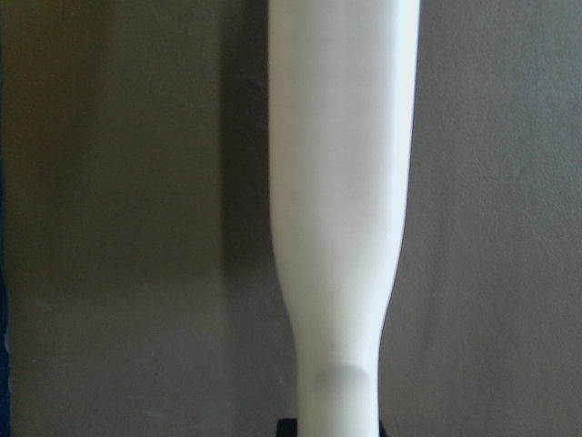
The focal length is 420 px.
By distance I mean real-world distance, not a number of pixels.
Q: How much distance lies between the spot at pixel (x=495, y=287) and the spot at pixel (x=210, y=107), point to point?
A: approximately 15.0cm
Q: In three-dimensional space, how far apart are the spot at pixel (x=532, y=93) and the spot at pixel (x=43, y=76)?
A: approximately 20.3cm
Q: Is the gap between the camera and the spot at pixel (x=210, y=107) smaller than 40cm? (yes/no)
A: yes
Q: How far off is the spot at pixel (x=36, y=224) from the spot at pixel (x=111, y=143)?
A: approximately 4.9cm
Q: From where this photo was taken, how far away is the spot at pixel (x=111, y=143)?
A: approximately 17.6cm
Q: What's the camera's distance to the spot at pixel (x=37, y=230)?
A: approximately 18.1cm
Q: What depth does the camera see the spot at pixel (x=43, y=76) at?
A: approximately 17.0cm
